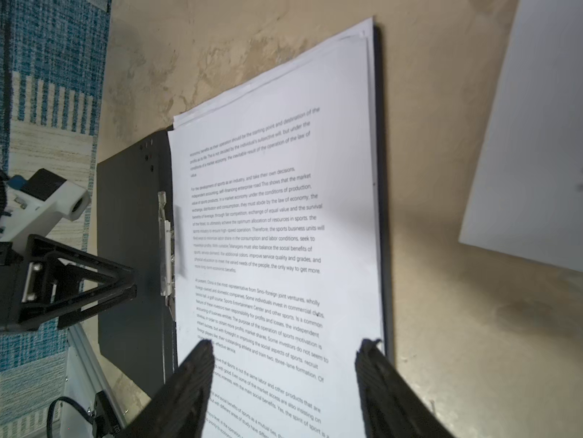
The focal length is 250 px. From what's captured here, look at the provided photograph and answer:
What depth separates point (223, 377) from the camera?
8.92 inches

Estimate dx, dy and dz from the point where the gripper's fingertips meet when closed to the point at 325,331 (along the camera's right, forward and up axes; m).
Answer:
(0.026, 0.069, -0.020)

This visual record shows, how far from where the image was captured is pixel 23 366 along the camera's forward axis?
19.87 inches

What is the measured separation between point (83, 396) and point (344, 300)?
616mm

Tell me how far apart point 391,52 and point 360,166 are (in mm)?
60

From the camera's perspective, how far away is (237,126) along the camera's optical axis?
210 millimetres

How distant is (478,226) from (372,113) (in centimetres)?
7.7

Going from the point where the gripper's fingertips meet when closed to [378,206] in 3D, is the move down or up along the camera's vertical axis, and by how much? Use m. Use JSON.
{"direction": "up", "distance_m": 0.056}

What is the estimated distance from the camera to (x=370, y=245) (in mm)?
145

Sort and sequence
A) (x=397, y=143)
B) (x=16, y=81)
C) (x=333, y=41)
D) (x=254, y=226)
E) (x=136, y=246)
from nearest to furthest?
(x=397, y=143), (x=333, y=41), (x=254, y=226), (x=136, y=246), (x=16, y=81)

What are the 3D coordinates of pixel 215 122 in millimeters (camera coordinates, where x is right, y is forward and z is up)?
(-71, 227, 84)

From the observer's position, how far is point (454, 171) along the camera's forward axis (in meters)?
0.12

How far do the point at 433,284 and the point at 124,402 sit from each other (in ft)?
1.51

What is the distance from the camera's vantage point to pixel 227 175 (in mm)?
219

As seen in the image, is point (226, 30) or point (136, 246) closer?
point (226, 30)

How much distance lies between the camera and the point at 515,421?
110 mm

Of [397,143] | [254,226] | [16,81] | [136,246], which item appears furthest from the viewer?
[16,81]

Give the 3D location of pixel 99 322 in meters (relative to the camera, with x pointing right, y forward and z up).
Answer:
(-0.335, 0.420, -0.168)

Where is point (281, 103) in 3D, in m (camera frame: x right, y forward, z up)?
(-0.007, 0.182, 0.081)

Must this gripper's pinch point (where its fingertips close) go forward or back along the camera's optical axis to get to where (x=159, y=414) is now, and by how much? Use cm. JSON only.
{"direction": "back", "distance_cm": 3.4}

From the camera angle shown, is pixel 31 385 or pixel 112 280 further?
pixel 31 385

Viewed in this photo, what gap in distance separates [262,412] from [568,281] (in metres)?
0.21

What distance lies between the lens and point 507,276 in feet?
0.36

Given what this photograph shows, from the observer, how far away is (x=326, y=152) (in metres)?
0.16

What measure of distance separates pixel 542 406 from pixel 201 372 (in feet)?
0.46

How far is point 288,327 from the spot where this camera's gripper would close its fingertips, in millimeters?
91

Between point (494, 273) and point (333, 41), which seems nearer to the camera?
point (494, 273)
